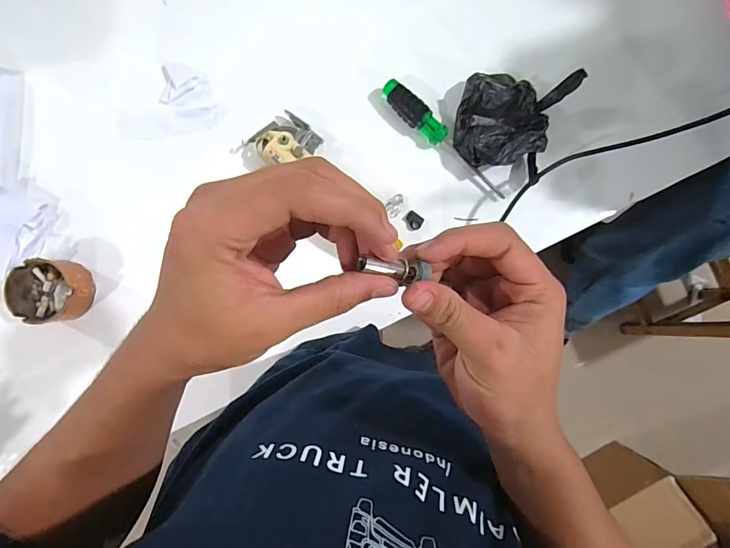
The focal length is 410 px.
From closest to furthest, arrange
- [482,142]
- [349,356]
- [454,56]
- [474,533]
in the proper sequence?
[474,533] → [349,356] → [482,142] → [454,56]

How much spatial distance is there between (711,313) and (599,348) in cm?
35.0

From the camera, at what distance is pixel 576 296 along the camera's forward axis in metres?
1.031

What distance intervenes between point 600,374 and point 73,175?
5.174 feet

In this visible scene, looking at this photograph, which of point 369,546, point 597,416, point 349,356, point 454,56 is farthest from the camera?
point 597,416

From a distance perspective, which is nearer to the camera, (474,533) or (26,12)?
(474,533)

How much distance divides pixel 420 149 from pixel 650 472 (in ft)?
3.856

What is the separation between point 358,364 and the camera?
0.428 metres

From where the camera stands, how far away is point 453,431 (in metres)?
0.328

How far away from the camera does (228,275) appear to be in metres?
0.188

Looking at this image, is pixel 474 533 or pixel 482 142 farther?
pixel 482 142

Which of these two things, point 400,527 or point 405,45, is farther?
point 405,45

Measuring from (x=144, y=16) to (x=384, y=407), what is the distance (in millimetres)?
608

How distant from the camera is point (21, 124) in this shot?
22.35 inches

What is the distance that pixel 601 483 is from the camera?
1.262 metres

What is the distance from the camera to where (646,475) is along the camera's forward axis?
1160 mm

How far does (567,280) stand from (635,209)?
0.907 feet

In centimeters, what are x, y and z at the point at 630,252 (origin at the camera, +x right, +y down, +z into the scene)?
(54.0, -4.3, 83.8)

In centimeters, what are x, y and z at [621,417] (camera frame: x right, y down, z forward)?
(89.6, 49.9, 143.9)

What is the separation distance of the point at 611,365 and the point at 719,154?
101.8 cm

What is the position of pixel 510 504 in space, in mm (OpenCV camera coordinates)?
(106, 168, 302)

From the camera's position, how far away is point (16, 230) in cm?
54.9

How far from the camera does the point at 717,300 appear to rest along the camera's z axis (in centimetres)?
129.6
